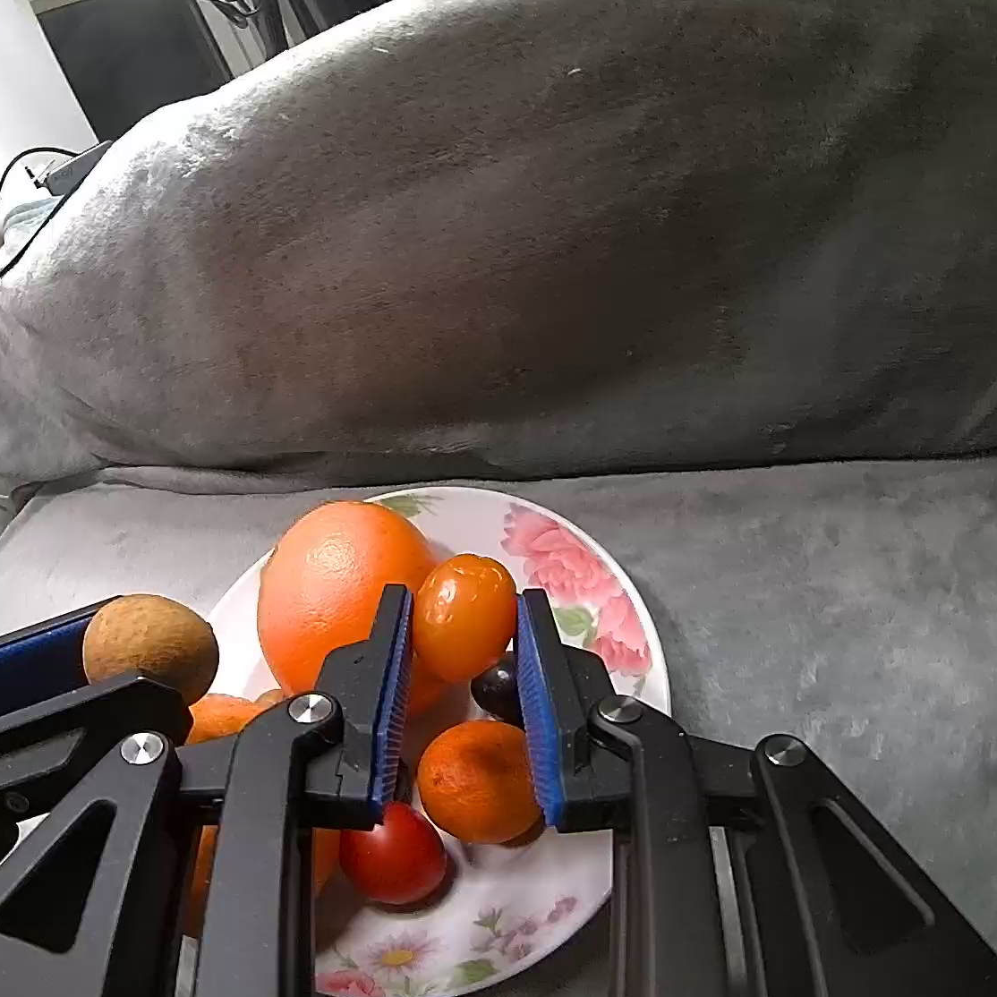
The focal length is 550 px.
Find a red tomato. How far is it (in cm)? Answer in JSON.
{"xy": [392, 855], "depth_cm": 12.1}
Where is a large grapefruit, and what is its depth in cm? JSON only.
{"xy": [338, 607], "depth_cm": 14.7}
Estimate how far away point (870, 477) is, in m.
0.17
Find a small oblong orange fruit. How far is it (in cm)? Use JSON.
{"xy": [464, 629], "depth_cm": 11.0}
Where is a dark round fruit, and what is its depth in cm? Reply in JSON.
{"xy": [497, 689], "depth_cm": 15.0}
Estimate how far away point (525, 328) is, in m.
0.19
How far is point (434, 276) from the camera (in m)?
0.18
